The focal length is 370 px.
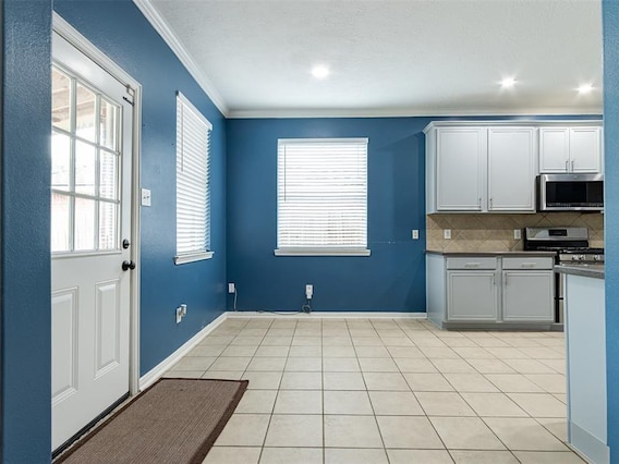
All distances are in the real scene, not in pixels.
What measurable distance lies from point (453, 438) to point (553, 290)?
2.97m

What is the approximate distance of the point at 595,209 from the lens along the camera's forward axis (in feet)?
14.1

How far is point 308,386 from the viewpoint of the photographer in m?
2.60

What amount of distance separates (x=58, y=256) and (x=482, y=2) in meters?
3.06

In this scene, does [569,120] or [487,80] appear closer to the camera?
[487,80]

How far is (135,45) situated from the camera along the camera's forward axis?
2457 mm

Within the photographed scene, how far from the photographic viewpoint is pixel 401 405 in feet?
7.58

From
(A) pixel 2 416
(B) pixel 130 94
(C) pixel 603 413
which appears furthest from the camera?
(B) pixel 130 94

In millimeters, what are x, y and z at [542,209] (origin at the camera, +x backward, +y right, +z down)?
(-4351, 2713, -260)

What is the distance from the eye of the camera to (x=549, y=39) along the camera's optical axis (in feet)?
10.2

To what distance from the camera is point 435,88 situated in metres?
4.13

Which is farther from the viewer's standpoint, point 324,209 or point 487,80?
point 324,209

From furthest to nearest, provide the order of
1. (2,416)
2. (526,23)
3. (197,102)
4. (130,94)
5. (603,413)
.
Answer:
(197,102)
(526,23)
(130,94)
(603,413)
(2,416)

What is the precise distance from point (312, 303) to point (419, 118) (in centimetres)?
276

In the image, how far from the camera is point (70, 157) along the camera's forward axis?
72.6 inches

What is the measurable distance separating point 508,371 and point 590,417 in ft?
4.00

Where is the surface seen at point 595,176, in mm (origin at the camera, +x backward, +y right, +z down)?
(-4312, 3306, -636)

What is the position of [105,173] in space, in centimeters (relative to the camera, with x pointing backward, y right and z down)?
(-217, -119, -34)

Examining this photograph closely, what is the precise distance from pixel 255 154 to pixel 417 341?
2.99 metres

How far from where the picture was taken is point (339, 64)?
3.53 m

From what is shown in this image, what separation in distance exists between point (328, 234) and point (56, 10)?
3620mm

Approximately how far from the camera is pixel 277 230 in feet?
16.0

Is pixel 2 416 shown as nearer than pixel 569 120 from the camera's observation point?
Yes
